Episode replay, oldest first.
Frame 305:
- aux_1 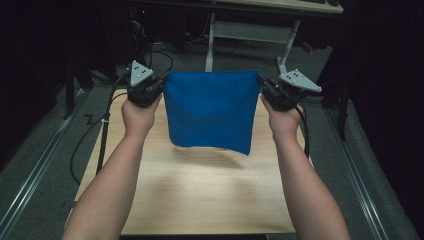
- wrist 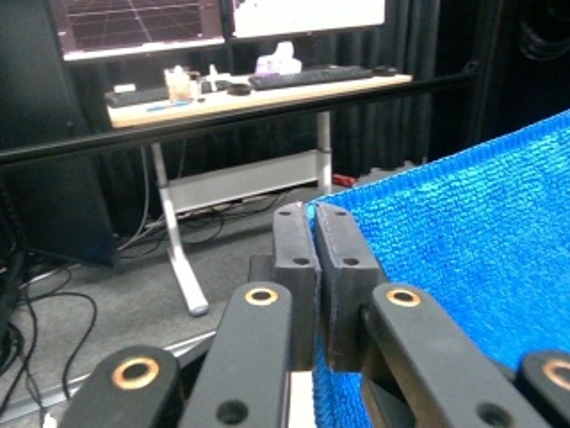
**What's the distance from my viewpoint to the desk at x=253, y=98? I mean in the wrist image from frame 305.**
Along the camera's viewing axis, the desk at x=253, y=98 is 1.17 m out.

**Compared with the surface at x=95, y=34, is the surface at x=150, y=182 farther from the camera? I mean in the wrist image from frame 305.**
yes

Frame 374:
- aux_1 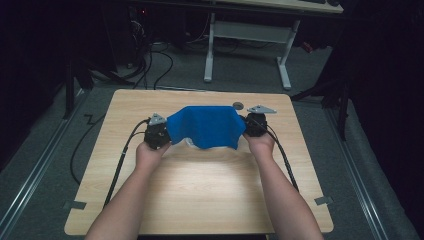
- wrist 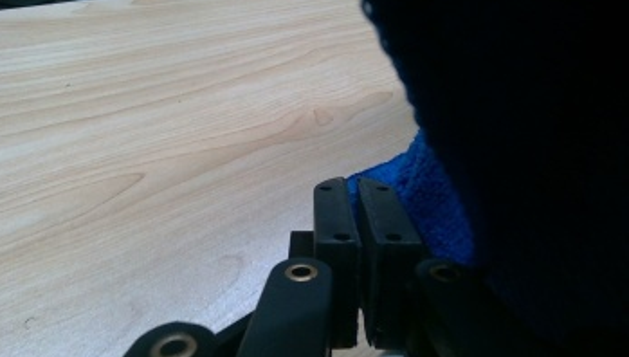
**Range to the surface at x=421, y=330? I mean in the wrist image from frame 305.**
The distance between the lens and the surface at x=421, y=330 is 0.06 m.

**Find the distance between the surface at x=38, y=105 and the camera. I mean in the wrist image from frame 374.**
The surface at x=38, y=105 has a depth from the camera of 0.21 m.

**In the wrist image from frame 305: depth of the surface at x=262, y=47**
The z-distance from the camera to the surface at x=262, y=47 is 1.82 m.

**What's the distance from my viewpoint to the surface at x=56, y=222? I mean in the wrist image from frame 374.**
The surface at x=56, y=222 sits 0.16 m from the camera.

